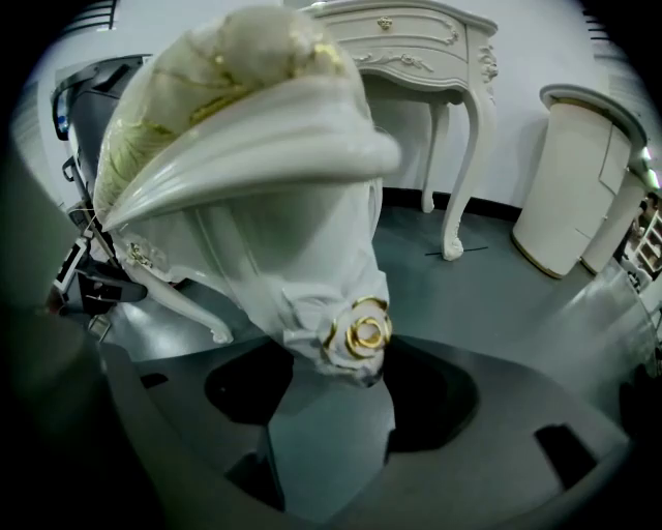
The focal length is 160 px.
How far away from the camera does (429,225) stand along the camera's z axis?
2.201ft

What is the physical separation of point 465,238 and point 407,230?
0.27 m

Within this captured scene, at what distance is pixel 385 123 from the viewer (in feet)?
1.91

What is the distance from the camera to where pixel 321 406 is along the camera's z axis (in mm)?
283

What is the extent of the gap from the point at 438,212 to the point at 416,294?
1.836 ft

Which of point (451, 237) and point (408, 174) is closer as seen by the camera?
point (451, 237)

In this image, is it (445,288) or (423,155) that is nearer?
(445,288)

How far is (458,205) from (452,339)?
15.05 inches

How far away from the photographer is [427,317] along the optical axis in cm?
39.1

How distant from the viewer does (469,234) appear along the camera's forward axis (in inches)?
22.90

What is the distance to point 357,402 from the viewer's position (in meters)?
0.28

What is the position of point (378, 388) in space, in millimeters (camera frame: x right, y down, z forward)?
(101, 289, 292)

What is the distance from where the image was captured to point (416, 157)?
2.125ft

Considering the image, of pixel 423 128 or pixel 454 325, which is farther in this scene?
pixel 423 128

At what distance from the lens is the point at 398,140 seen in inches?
24.33

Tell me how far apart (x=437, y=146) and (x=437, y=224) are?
361mm

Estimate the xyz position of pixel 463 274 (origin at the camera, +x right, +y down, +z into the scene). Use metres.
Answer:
(0.452, 0.045, 0.451)
